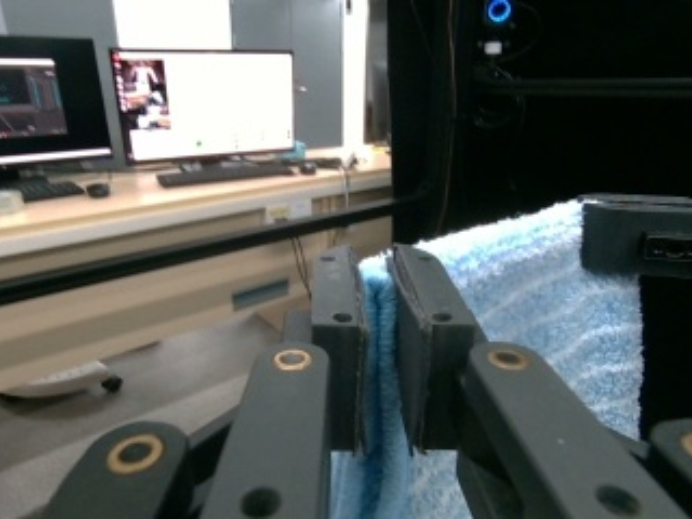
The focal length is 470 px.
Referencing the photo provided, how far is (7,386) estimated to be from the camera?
1142mm

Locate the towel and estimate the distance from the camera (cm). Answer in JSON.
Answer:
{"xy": [535, 293], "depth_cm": 17.1}

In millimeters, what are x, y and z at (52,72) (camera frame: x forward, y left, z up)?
(1328, 859, 548)

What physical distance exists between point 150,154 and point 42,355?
2.301ft

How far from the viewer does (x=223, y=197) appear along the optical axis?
4.395ft

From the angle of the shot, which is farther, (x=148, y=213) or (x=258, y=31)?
(x=258, y=31)

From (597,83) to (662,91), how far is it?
138 mm

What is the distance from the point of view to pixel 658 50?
104.0 cm

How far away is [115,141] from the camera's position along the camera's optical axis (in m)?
1.578

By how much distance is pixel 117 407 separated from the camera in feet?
5.093

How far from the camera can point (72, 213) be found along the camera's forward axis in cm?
114.3

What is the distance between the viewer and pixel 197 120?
156.4 centimetres

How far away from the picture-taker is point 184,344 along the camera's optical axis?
76.15 inches

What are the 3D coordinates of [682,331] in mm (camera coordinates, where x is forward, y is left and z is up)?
(1136, -792, -171)

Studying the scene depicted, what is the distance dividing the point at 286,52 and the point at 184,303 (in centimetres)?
93.9

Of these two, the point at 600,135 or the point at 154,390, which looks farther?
the point at 154,390

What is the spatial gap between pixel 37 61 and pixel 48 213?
499mm

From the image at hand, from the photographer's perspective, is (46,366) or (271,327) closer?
(46,366)
